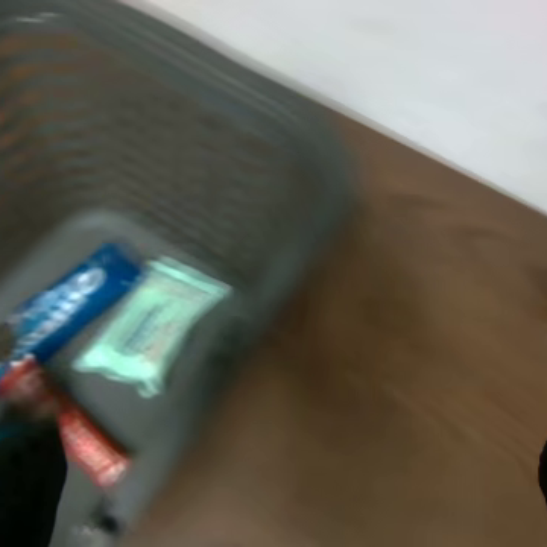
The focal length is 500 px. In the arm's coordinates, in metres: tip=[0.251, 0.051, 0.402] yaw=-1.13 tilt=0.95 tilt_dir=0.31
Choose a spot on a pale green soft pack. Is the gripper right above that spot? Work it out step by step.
Pale green soft pack: pixel (132, 350)
Going straight down, the gripper lands at: (217, 512)
Error right in the image ≈ -0.090 m
Error up in the image ≈ 0.132 m
Image right, in the arm's axes = (cos(yaw), sin(yaw)) = (cos(-1.13), sin(-1.13)) = (0.427, -0.904)
Image up, in the arm's axes = (-sin(yaw), cos(yaw)) = (0.904, 0.427)
Move = error right × image right + error up × image up = -0.090 × (0.427, -0.904) + 0.132 × (0.904, 0.427) = (0.081, 0.138) m
Goal = tip + move = (0.251, 0.051) + (0.081, 0.138) = (0.332, 0.189) m
Distance to move = √(0.081² + 0.138²) = 0.160 m
Lined up (within 0.02 m)? 0.160 ≥ 0.02, so no
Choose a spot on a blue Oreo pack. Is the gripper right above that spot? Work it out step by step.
Blue Oreo pack: pixel (47, 319)
Going straight down, the gripper lands at: (217, 512)
Error right in the image ≈ -0.171 m
Error up in the image ≈ 0.158 m
Image right, in the arm's axes = (cos(yaw), sin(yaw)) = (cos(-1.13), sin(-1.13)) = (0.427, -0.904)
Image up, in the arm's axes = (-sin(yaw), cos(yaw)) = (0.904, 0.427)
Move = error right × image right + error up × image up = -0.171 × (0.427, -0.904) + 0.158 × (0.904, 0.427) = (0.070, 0.222) m
Goal = tip + move = (0.251, 0.051) + (0.070, 0.222) = (0.321, 0.273) m
Distance to move = √(0.070² + 0.222²) = 0.233 m
Lined up (within 0.02 m)? 0.233 ≥ 0.02, so no
